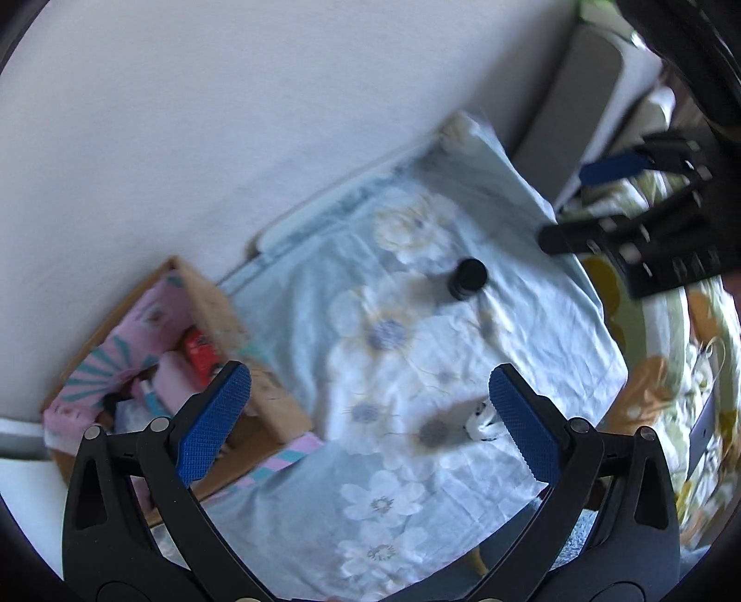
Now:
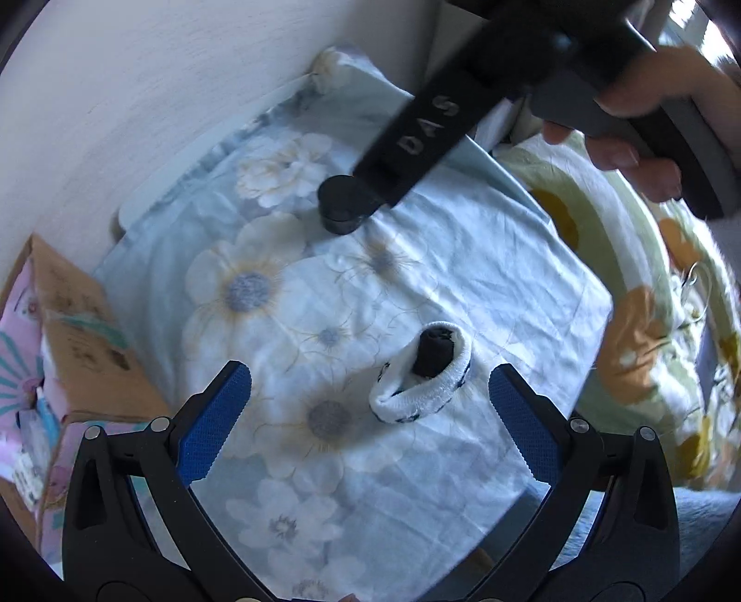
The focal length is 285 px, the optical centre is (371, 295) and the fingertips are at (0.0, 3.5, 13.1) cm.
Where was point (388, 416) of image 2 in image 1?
[477, 437]
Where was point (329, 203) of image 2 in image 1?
[462, 280]
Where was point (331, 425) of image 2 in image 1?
[434, 436]
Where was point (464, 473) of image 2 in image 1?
[506, 477]
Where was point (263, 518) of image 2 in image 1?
[368, 498]
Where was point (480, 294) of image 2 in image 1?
[543, 360]
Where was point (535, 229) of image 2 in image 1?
[589, 314]
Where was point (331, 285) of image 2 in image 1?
[450, 340]
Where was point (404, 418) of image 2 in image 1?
[488, 439]
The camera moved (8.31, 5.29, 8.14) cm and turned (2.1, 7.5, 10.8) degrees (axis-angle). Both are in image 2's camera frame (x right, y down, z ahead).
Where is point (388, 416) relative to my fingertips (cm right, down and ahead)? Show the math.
Match in image 1: (477, 437)
Lens distortion: too large to triangulate
Estimated depth ≈ 16.2 cm
Right of the camera ≈ 1.0 cm
Down from the camera ≈ 7.4 cm
Offset = (right, down, depth) − fingertips = (1.0, 7.4, 16.2) − (0.0, 3.5, 13.1) = (1.0, 3.9, 3.1) cm
Between the fingers? no
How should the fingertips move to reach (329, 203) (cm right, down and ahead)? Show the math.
Match in image 1: (462, 280)
Lens distortion: small
Without the rotation = (462, 280) rotated by (-2.1, -7.5, -10.8) degrees = (419, 278)
Parallax in x = 419 − 329 = 90 px
Pixels from centre = 419 − 371 = 48 px
Depth = (focal length × move right − pixels from centre × move ahead) ÷ parallax = (285 × 8.31 − 48 × 8.14) ÷ 90 = (2368.35 − 390.72) ÷ 90 = 1977.63 ÷ 90 = 22.0 cm
Right of the camera ≈ -3.4 cm
Down from the camera ≈ -7.4 cm
Offset = (right, down, depth) − fingertips = (-3.4, -7.4, 22.0) − (0.0, 3.5, 13.1) = (-3.4, -10.9, 8.9) cm
Between the fingers? no
